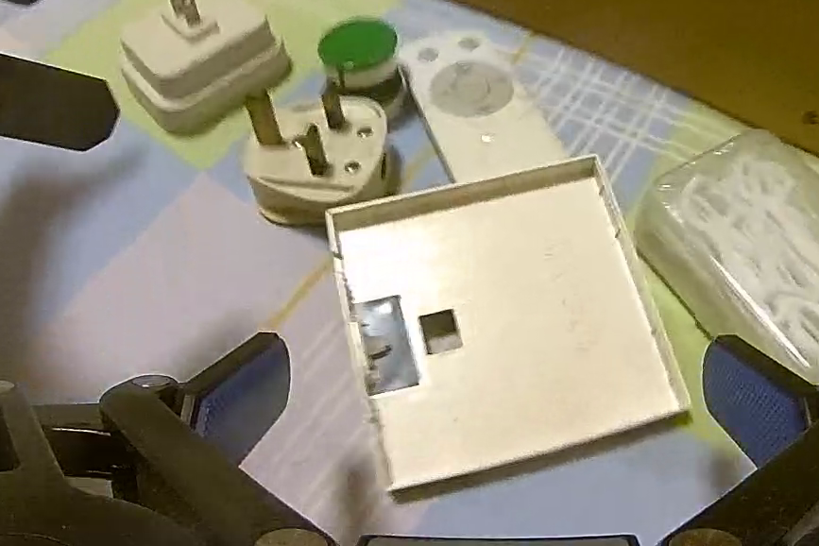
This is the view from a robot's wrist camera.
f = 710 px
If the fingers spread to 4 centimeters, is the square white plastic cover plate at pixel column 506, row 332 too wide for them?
yep

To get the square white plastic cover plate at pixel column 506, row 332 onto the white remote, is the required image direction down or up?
up

